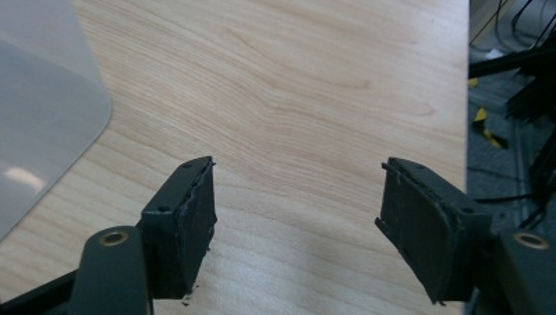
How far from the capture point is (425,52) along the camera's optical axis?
0.214 m

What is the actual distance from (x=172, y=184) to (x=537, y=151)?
1226 millimetres

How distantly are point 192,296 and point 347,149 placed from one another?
10.1 cm

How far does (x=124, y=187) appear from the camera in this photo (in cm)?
13.3

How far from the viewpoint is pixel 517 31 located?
1.297 meters

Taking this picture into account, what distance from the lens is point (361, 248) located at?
0.135 meters

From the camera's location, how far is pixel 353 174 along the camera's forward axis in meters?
0.154

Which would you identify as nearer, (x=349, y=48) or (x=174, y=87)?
(x=174, y=87)

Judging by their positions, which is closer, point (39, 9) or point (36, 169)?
point (36, 169)

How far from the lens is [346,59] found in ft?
0.650

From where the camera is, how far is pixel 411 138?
17.1 cm

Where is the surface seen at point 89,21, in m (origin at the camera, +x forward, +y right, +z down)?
(0.183, -0.116, -0.084)

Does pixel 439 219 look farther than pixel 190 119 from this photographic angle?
No

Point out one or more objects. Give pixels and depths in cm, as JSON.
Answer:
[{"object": "box", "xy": [27, 109], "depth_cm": 14.4}]

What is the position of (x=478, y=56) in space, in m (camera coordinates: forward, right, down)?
(1.194, 0.787, -0.396)

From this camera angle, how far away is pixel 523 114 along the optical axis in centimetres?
101.2

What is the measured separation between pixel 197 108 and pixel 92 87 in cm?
5.6

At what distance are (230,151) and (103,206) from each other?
6.1 centimetres
